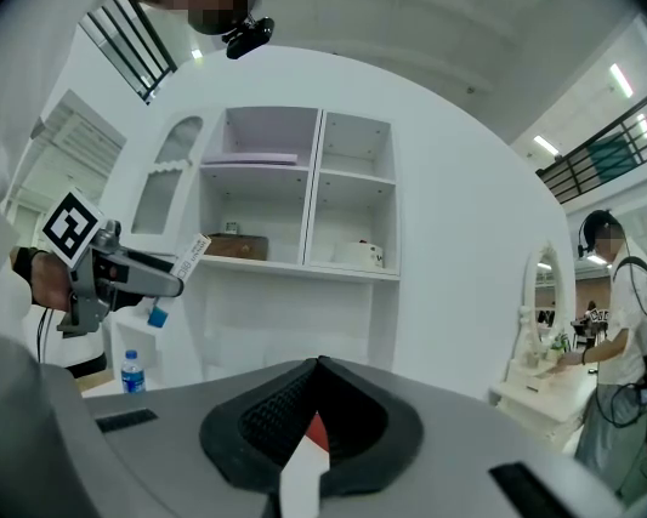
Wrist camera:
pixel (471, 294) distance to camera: 0.720 m
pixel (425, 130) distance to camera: 0.872 m
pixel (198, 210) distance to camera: 0.551 m
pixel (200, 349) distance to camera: 0.600 m
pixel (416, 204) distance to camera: 0.775 m
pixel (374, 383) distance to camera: 0.076 m
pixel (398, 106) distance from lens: 0.910 m
